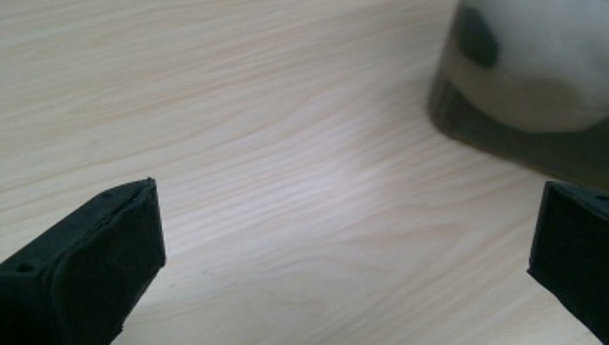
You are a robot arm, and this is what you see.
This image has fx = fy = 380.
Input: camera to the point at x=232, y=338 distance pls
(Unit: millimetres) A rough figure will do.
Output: Its depth is about 187 mm.
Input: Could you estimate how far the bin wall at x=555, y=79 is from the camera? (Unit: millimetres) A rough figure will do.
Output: Depth: 195 mm.
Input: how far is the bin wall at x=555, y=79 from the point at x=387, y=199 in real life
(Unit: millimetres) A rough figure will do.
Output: They're about 111 mm apart.
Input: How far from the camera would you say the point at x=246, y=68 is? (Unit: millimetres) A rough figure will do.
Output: It's 290 mm away.
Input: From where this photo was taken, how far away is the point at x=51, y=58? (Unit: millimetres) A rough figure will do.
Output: Close to 293 mm.
